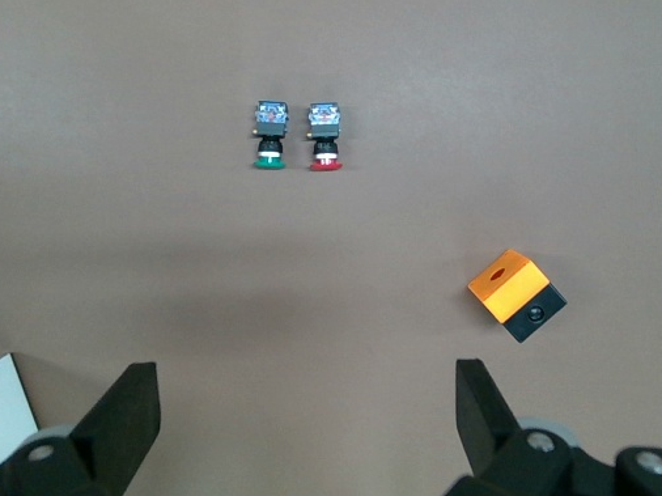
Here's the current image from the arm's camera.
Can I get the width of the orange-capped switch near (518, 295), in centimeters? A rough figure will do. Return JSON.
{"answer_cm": 9}
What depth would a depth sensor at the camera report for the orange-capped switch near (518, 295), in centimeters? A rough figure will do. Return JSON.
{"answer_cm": 56}
